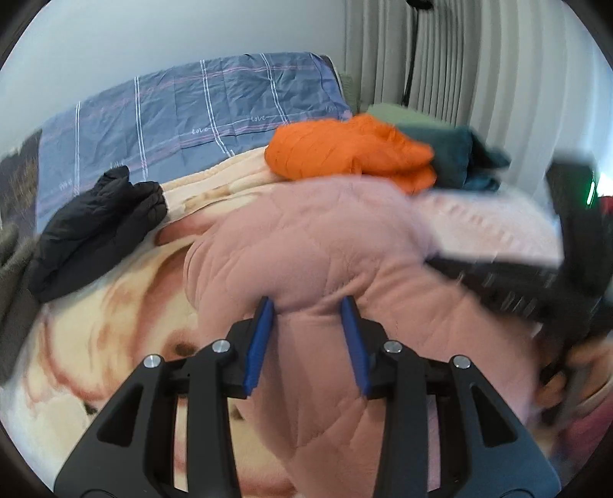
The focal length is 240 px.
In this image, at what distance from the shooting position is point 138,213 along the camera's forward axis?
0.252m

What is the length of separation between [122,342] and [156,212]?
23.5cm

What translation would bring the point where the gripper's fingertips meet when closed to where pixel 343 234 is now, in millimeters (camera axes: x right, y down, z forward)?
(22, -40, 9)

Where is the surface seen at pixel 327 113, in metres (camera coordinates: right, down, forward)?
(0.098, -0.621, 1.005)

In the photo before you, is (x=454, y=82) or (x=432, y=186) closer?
(x=432, y=186)

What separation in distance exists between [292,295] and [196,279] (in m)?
0.085

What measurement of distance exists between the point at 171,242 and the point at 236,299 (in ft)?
0.722

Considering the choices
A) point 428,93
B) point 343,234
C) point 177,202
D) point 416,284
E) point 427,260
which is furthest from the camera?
point 428,93

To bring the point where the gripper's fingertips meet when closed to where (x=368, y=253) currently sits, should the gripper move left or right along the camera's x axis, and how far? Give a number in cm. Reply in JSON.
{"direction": "right", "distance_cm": 3.6}

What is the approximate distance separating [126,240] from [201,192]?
30.2cm

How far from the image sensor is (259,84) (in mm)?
873

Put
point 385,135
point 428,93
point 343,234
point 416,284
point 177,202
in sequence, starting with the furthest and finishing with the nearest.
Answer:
point 428,93 → point 177,202 → point 385,135 → point 343,234 → point 416,284

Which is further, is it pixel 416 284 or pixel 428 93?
pixel 428 93

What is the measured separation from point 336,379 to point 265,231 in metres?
0.098

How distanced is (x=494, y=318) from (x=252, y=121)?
3.302ft

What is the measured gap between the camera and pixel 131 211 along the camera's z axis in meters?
0.249

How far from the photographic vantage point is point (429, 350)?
9.1cm

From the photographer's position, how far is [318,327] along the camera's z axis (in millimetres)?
110

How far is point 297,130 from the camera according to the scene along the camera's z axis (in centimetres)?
46.4

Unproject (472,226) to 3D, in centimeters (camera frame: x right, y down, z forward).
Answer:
(25.3, -2.4, 29.4)

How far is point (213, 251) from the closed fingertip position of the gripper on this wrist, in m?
0.075

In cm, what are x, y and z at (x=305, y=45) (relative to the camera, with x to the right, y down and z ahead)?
(-1.0, -118.3, 104.3)

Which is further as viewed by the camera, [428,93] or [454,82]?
[428,93]

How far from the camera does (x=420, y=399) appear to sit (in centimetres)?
4.9

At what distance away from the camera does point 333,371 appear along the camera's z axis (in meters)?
0.094

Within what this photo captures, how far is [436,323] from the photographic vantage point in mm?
99

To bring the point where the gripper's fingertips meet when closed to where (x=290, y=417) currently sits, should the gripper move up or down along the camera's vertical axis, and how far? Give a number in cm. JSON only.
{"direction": "down", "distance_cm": 4.4}
